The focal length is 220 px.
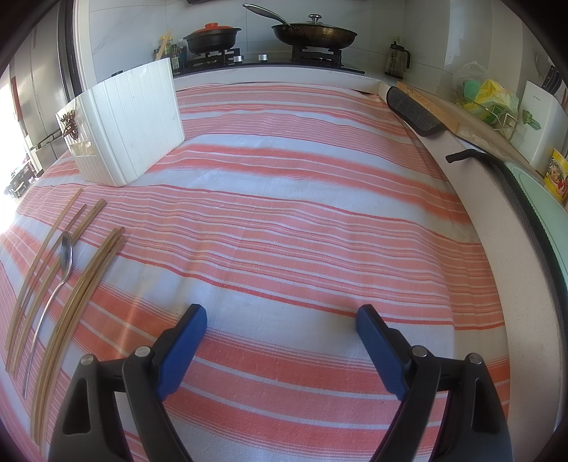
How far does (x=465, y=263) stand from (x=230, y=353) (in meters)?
0.181

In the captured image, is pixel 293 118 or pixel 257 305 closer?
pixel 257 305

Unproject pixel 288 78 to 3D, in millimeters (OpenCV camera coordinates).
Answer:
(22, -459, 470)

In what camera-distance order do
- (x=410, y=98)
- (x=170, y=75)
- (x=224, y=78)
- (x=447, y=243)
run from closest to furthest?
(x=447, y=243), (x=170, y=75), (x=410, y=98), (x=224, y=78)

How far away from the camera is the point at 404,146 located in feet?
0.818

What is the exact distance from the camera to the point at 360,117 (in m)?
0.306

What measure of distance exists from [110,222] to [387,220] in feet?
0.805

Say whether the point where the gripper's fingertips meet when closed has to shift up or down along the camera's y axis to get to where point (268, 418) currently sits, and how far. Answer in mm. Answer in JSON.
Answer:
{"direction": "down", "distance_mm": 45}

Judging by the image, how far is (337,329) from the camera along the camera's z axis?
0.108 metres

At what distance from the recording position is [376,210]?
0.162m

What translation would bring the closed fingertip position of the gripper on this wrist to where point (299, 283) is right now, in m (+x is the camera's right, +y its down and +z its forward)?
(0.010, -0.015, -0.004)

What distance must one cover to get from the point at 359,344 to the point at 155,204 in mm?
190

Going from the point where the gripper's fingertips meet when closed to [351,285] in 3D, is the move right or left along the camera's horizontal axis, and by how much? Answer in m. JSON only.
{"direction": "right", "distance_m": 0.041}

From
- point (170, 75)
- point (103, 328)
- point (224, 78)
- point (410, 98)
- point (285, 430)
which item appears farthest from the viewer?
point (224, 78)

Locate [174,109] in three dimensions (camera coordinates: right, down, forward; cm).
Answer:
(-13.1, -16.8, 20.9)

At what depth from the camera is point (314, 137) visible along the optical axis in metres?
0.239

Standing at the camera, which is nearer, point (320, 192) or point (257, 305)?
point (257, 305)

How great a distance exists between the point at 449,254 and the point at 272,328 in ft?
0.478

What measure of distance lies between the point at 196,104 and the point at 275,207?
1.281 feet

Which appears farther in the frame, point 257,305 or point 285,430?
point 257,305

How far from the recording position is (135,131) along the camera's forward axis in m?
0.171

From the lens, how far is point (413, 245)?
0.460ft

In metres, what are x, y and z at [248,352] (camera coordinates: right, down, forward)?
(-0.016, 0.054, 0.101)

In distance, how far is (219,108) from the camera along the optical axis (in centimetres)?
33.3

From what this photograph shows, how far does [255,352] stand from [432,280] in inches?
4.83

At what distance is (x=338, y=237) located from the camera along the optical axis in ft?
0.477

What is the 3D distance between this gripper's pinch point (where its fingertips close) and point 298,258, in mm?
31
